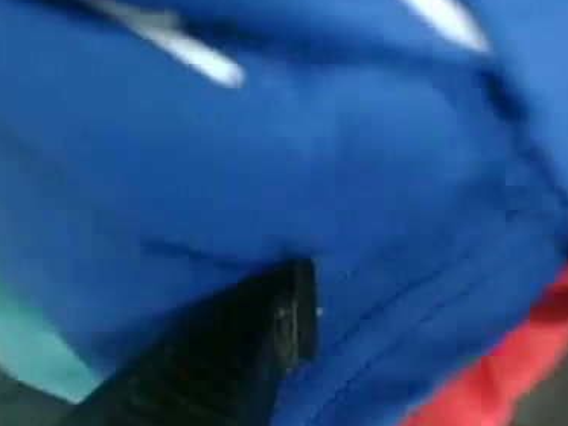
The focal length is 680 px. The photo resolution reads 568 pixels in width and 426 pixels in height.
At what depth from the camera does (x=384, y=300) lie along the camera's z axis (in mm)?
127

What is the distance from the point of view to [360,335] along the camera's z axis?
0.128 m

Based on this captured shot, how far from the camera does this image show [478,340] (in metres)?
0.124

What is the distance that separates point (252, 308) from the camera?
4.46 inches

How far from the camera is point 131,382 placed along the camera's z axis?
0.097 meters

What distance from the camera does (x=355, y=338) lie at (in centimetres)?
12.8

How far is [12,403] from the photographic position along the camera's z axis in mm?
179

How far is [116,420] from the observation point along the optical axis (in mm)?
91

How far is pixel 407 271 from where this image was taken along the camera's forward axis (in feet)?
0.411
